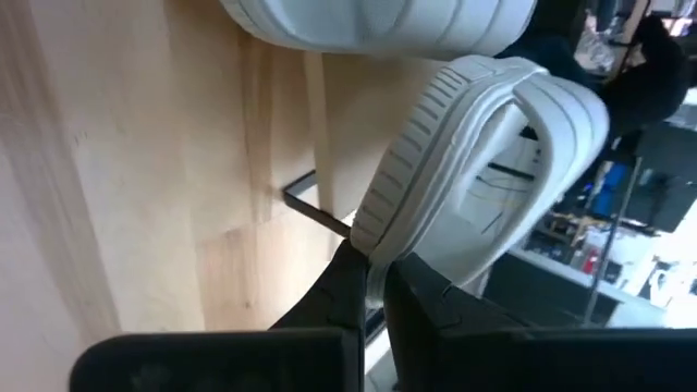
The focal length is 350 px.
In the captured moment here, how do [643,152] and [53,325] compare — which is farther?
[643,152]

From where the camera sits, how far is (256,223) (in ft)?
0.775

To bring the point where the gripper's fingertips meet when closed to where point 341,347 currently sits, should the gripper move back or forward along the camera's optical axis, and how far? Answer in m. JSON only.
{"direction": "back", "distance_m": 0.074}

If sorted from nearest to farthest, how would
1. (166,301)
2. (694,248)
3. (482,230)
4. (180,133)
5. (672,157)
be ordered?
(482,230)
(180,133)
(166,301)
(672,157)
(694,248)

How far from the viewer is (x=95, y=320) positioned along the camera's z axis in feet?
0.567

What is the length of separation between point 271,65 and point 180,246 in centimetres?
11.4

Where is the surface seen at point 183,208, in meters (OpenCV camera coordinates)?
(-0.087, 0.008, 0.190)

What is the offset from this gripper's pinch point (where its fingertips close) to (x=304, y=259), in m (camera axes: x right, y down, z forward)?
(-0.045, 0.036, 0.183)

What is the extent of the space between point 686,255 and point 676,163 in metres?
1.468

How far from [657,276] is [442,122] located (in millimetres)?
4503

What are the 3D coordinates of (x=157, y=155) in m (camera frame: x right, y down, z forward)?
(-0.090, -0.018, 0.169)

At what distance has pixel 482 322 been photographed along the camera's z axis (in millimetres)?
60

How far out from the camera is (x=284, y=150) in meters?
0.233

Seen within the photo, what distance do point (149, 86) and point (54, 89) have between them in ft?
0.112

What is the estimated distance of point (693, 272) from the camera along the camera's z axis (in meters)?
3.195

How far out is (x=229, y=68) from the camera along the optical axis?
7.17 inches

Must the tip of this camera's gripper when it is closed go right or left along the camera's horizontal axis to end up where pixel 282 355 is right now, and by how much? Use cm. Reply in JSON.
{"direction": "left", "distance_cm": 1.7}

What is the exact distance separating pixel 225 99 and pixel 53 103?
0.242 feet

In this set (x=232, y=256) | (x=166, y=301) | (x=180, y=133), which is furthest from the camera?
(x=232, y=256)

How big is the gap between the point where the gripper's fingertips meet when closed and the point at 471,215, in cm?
4.0

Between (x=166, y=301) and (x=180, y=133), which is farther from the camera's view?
(x=166, y=301)

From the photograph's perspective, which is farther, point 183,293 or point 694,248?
point 694,248

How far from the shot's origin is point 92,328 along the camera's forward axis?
0.173 metres

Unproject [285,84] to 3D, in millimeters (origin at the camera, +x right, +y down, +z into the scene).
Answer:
(-36, -66, 214)

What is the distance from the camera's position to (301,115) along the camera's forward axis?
23.4 cm

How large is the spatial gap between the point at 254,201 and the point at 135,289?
8.1cm

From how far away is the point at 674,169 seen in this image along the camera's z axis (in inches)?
91.28
